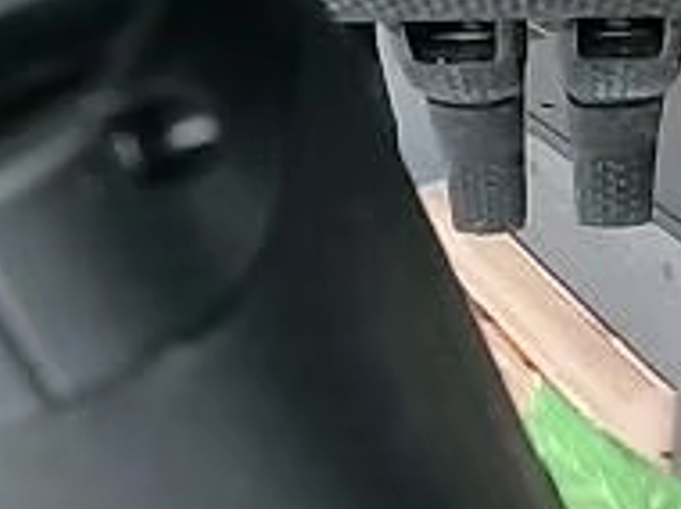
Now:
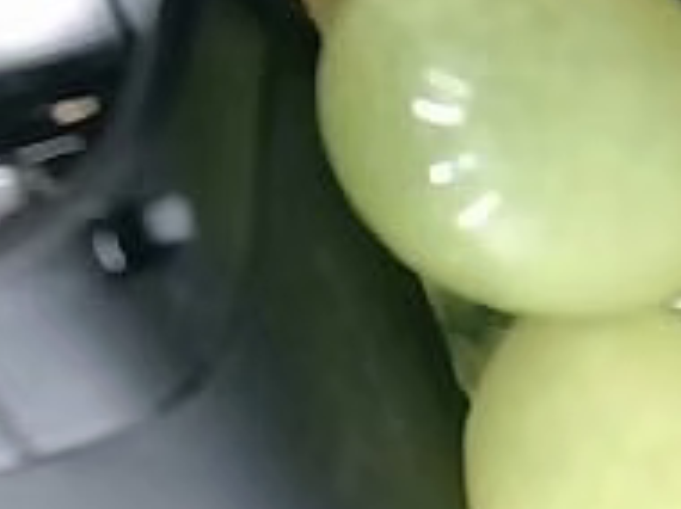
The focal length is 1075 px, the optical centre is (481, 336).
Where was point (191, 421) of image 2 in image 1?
moved
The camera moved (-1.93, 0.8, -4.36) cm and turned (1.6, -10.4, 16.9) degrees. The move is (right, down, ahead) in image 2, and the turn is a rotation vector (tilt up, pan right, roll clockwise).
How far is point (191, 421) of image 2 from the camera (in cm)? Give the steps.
Same point in image 1: it moved, so can't triangulate
Depth by eye ≈ 6.1 cm
